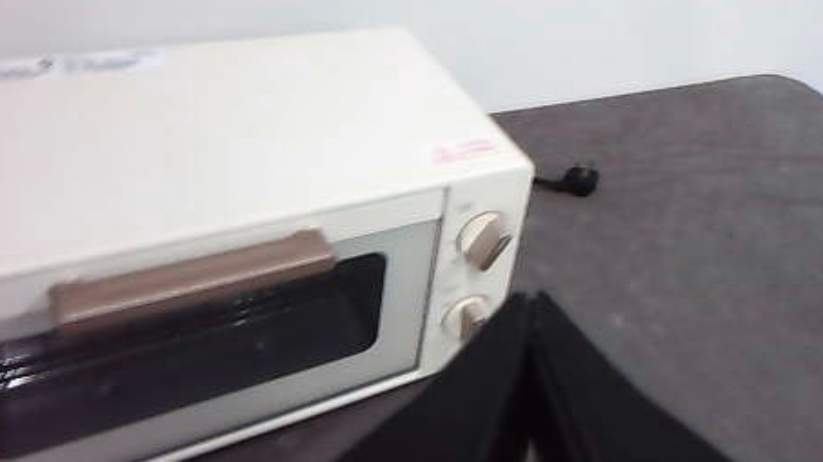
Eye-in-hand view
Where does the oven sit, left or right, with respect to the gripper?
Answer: Left
